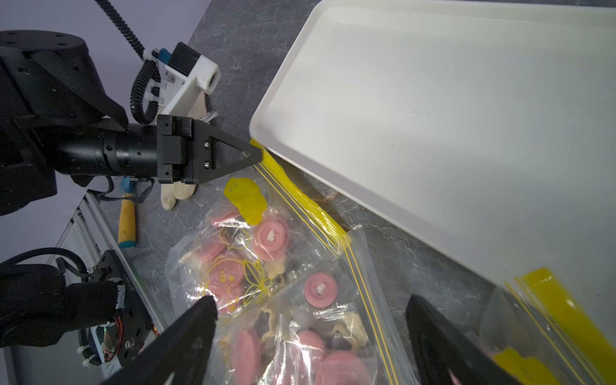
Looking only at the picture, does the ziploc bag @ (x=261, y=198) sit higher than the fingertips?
yep
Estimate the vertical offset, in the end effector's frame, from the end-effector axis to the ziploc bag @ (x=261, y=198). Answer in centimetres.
down: 3.4 centimetres
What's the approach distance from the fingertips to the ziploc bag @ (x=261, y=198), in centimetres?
15.4 centimetres
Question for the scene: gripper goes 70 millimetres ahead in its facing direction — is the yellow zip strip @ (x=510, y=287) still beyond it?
nope
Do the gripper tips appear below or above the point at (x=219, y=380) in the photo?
above
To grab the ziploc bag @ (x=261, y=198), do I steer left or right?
left
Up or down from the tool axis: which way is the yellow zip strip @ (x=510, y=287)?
down
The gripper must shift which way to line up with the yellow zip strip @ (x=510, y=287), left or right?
right
